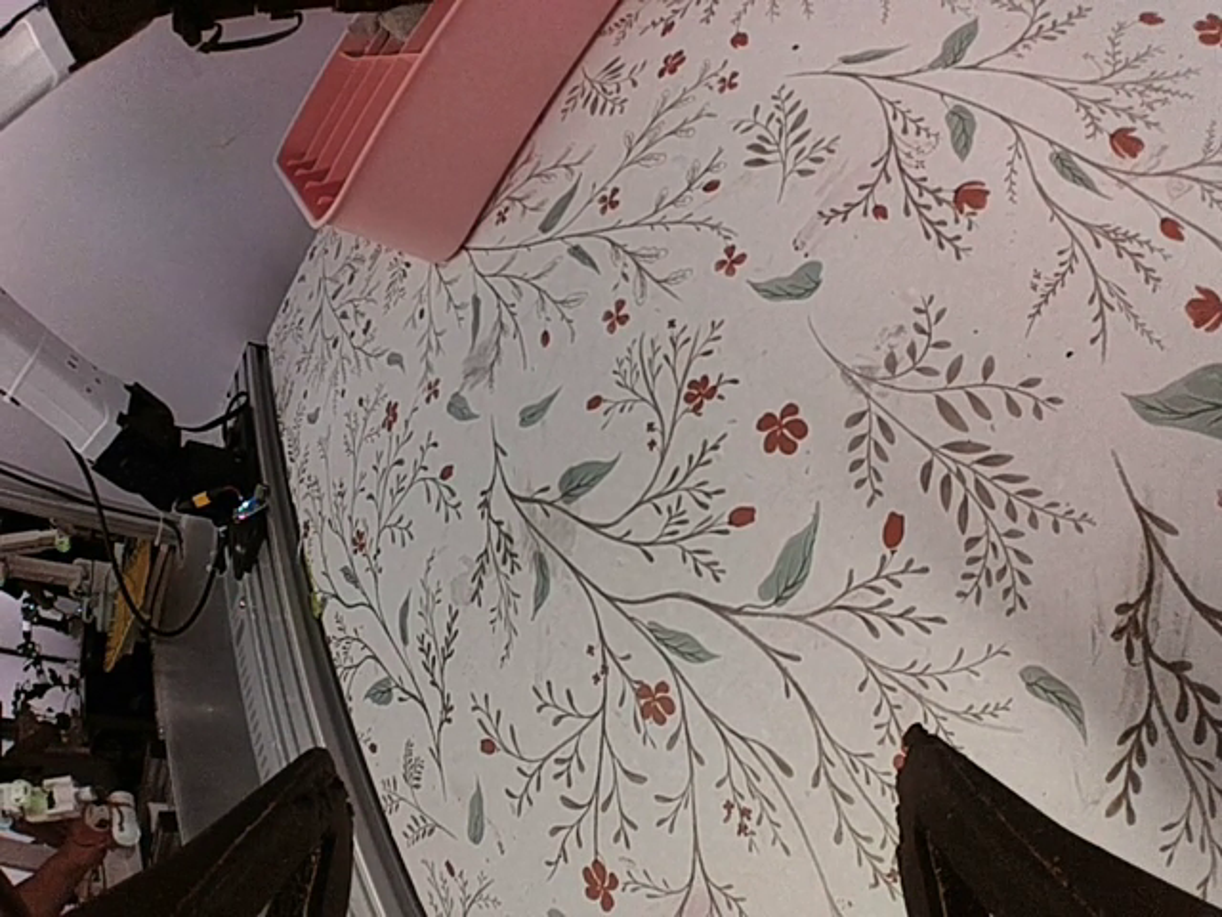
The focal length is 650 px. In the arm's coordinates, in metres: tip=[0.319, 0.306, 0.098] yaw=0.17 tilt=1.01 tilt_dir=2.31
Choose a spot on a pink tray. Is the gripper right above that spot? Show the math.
Pink tray: pixel (405, 138)
Going straight down, the gripper lands at: (845, 729)
Gap right in the image ≈ -0.153 m
Gap up in the image ≈ 0.273 m
Image right, in the arm's axes = (cos(yaw), sin(yaw)) = (cos(0.17), sin(0.17)) = (0.986, 0.169)
Image up, in the arm's axes = (-sin(yaw), cos(yaw)) = (-0.169, 0.986)
Move = gap right × image right + gap up × image up = -0.153 × (0.986, 0.169) + 0.273 × (-0.169, 0.986) = (-0.197, 0.243) m
New position = tip + move = (0.319, 0.306) + (-0.197, 0.243) = (0.122, 0.549) m
Length of the move = √((-0.197)² + 0.243²) = 0.313 m
Lined up (within 0.02 m)? 0.313 ≥ 0.02, so no
